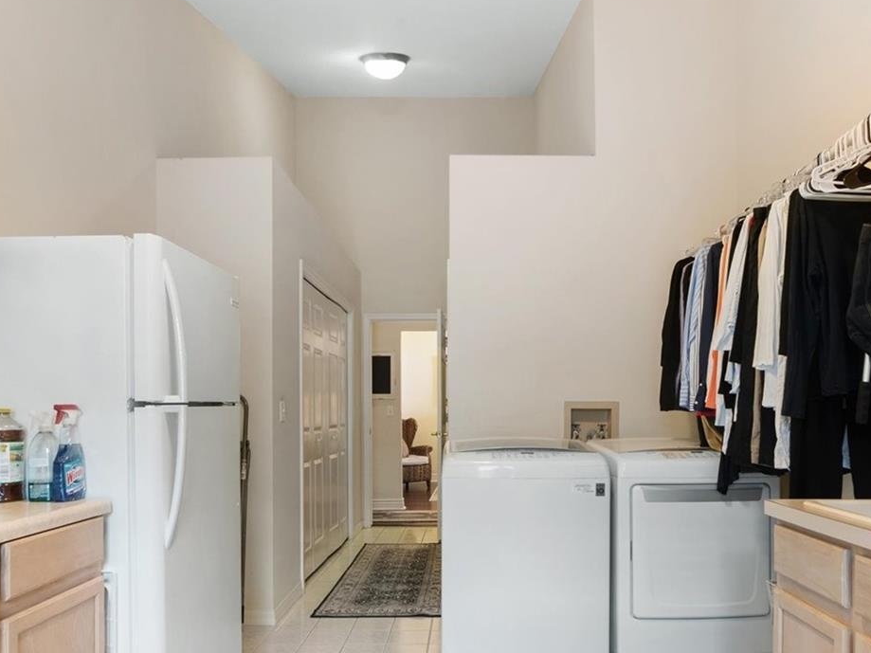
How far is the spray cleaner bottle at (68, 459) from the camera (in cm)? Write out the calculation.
Edge pixels: (69, 403), (68, 501)
Real span ≈ 27.4 cm
Apparent span = √((69 - 68)² + (501 - 403)²) = 98 px
Focal length ≈ 720 px
Depth = focal length · real span / apparent span = 720 · 27.4 / 98 = 201.3 cm
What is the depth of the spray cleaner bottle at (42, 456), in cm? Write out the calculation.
Edge pixels: (46, 411), (36, 502)
Real span ≈ 25.4 cm
Apparent span = √((46 - 36)² + (502 - 411)²) = 92 px
Depth = focal length · real span / apparent span = 720 · 25.4 / 92 = 198.8 cm
